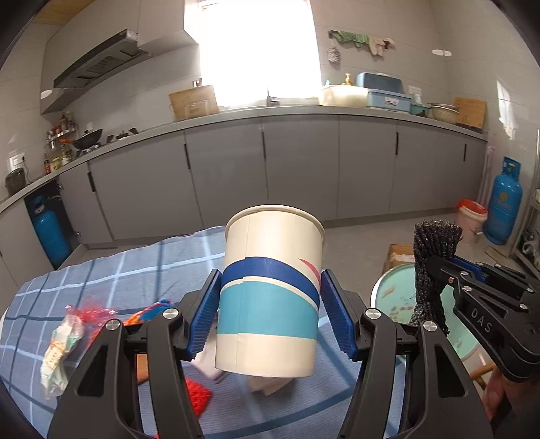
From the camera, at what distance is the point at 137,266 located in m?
0.360

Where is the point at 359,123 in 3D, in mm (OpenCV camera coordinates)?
(504, -555, 1003)

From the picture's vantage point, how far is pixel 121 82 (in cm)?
117.3

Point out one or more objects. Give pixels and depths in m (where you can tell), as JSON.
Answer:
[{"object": "white paper cup", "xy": [271, 290], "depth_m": 0.087}, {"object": "blue checked tablecloth", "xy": [142, 267], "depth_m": 0.359}, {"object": "crumpled wrapper", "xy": [62, 347]}]

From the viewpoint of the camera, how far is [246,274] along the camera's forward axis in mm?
94

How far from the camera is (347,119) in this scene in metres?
0.993

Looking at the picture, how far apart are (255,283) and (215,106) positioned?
155.3 centimetres

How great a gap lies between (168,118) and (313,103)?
117.2 centimetres

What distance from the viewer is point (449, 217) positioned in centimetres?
128.0

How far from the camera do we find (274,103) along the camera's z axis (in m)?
1.336

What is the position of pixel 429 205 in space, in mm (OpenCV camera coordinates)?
(1235, -131, 1274)

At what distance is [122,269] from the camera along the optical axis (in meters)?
0.352

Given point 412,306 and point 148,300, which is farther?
point 412,306

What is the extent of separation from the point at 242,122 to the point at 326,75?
3.055ft

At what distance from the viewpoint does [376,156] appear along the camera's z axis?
3.610ft

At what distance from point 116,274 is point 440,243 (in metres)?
0.520

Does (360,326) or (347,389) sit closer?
(360,326)

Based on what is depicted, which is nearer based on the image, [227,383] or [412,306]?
[227,383]
